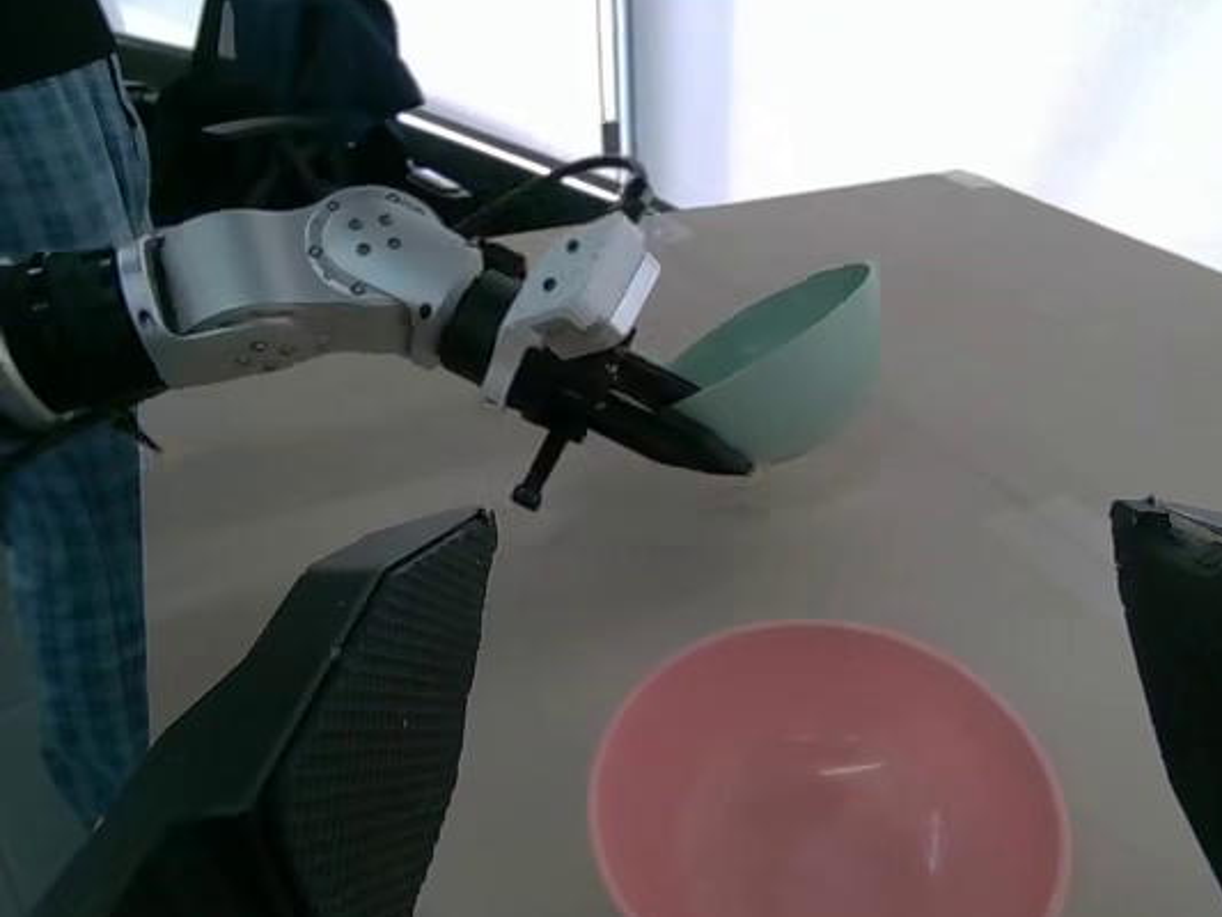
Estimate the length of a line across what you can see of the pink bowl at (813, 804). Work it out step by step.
Physical size ≈ 13.4 cm
Opposite edges: (590, 804), (1062, 804)
Size in the image = 1062 - 590 = 472 px
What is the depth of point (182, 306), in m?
0.343
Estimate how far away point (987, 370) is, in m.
0.587
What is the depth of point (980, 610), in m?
0.389
